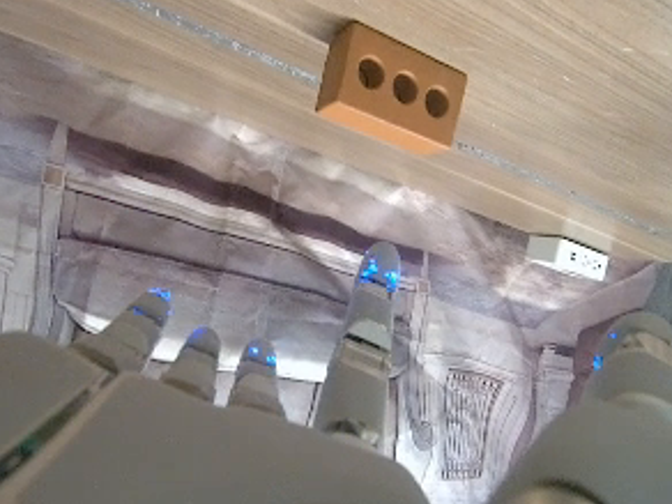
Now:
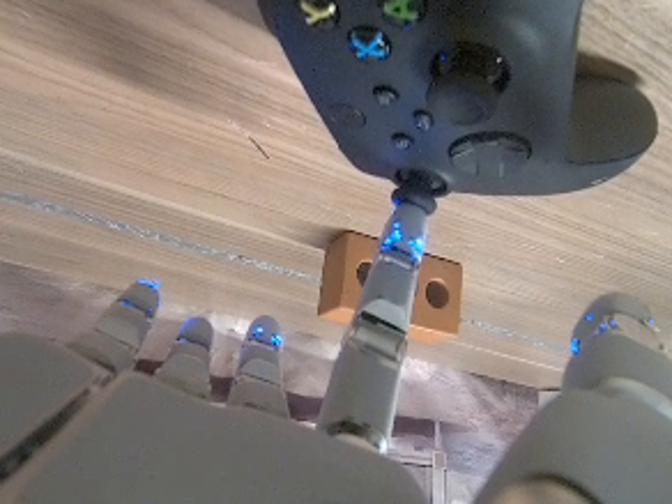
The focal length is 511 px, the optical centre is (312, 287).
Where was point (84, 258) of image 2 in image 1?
[84, 34]
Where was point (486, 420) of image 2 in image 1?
[473, 256]
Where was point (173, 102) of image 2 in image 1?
out of view
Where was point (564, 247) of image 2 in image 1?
[572, 62]
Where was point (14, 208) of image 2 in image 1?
out of view
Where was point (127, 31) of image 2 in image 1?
out of view
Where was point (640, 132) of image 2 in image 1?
out of view
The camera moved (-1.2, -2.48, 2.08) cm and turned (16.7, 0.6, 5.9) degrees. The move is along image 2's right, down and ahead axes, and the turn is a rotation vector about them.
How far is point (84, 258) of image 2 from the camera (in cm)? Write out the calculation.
Match in image 1: (84, 34)
Lens distortion: small, but non-square pixels can throw off triangulation
Depth ≈ 53.3 cm
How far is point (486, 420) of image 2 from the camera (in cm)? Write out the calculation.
Match in image 1: (473, 256)
Lens distortion: small, but non-square pixels can throw off triangulation
Depth ≈ 87.2 cm
